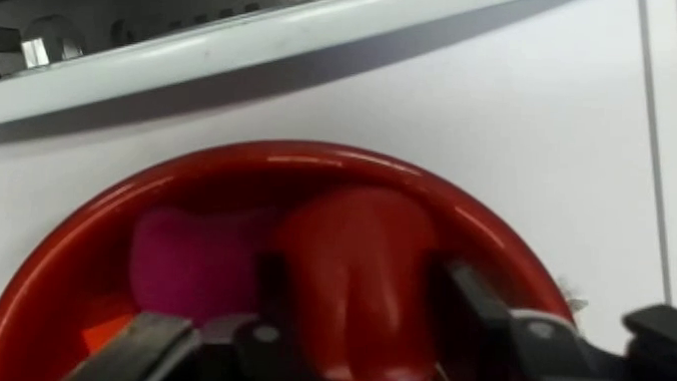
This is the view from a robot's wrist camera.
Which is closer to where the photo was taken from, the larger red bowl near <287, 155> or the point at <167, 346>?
point at <167, 346>
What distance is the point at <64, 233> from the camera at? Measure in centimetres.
16.7
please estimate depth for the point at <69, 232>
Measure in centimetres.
16.8
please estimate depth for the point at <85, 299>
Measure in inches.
7.3
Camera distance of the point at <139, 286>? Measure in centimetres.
18.2
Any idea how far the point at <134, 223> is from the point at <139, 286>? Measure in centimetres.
1.6
